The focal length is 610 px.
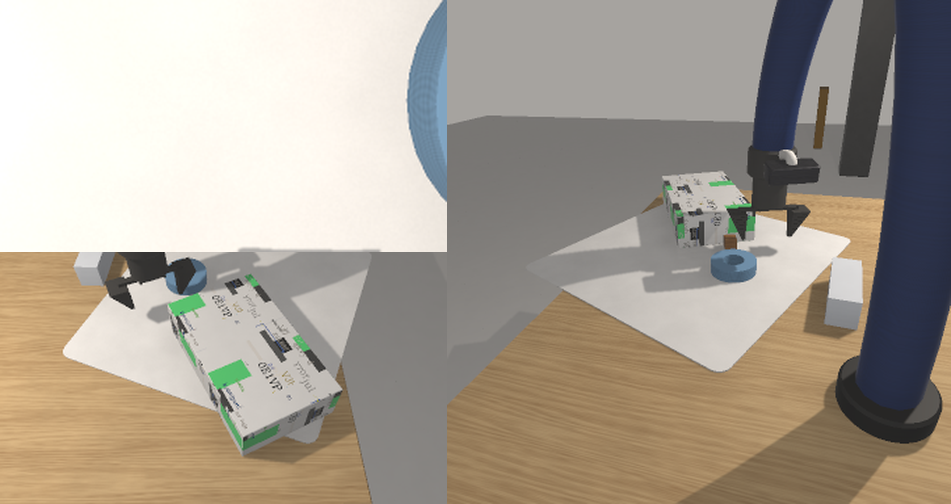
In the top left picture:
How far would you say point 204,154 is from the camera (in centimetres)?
13.7

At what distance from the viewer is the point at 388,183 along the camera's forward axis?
138 millimetres

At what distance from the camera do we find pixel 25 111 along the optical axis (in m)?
0.14

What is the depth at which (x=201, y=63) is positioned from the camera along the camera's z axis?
136mm

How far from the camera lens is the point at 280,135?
137 millimetres

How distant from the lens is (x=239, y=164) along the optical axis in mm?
137
